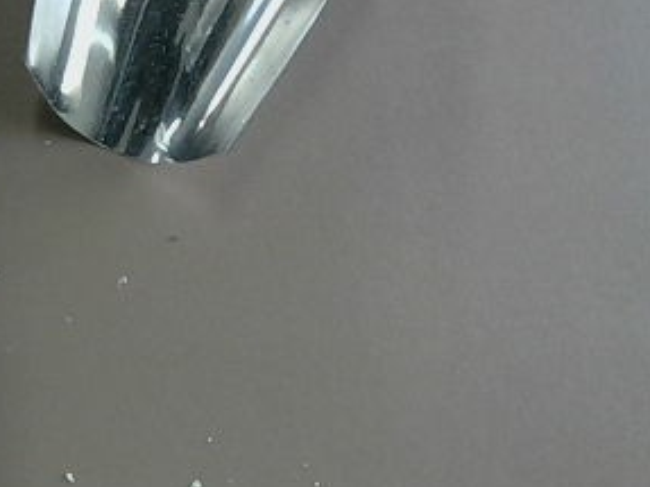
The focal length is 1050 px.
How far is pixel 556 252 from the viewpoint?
35.3cm

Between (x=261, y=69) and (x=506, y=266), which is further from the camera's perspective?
(x=506, y=266)

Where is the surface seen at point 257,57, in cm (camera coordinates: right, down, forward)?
(-2.1, -5.8, 32.4)

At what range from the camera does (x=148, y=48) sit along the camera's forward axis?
313 millimetres

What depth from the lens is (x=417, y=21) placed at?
34.6cm

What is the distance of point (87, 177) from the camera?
32.7 centimetres

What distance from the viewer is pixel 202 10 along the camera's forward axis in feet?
1.03

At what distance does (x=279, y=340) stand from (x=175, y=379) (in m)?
0.04

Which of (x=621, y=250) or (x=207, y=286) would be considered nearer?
(x=207, y=286)

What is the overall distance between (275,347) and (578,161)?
0.386ft

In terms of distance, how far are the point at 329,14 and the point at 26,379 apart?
0.15 meters

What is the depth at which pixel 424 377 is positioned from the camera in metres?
0.34

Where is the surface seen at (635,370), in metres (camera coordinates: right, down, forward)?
(0.100, 0.041, 0.357)

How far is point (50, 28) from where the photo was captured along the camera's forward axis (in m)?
0.31

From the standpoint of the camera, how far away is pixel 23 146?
32.3cm

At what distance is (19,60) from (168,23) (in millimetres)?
51

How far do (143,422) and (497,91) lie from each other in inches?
6.17

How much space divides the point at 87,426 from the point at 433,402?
0.362ft

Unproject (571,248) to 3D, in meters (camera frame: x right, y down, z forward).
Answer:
(0.080, 0.001, 0.354)

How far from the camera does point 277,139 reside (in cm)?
33.8

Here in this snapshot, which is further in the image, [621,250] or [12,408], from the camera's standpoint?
[621,250]
